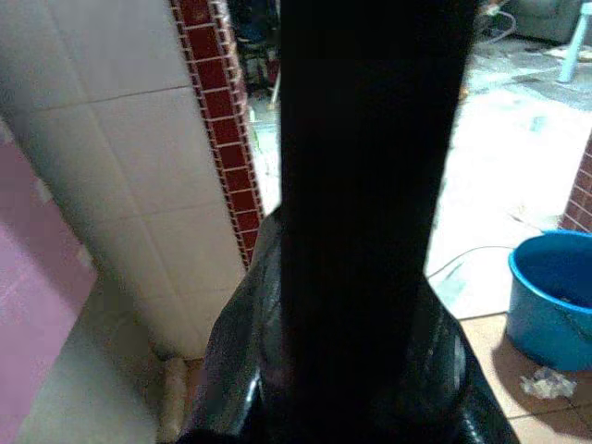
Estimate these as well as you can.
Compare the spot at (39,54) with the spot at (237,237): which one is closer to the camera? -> The spot at (39,54)
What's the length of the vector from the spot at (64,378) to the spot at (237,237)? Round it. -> 39 centimetres
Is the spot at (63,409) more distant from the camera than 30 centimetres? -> Yes
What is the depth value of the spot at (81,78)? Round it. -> 64 centimetres
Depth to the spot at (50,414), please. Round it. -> 53 centimetres
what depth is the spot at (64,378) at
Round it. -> 57 centimetres
